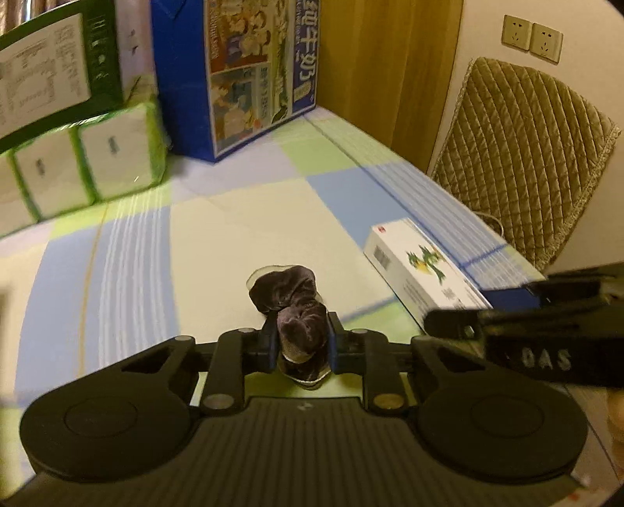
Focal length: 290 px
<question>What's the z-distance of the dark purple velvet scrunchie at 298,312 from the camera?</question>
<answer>It's 5.4 inches away.</answer>
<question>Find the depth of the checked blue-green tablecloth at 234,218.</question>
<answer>9.9 inches.</answer>
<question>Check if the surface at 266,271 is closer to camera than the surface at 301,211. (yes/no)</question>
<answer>yes</answer>
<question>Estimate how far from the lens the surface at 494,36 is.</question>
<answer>19.0 inches, roughly.</answer>
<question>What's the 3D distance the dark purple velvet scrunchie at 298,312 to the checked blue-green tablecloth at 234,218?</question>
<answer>About 5.6 inches.</answer>
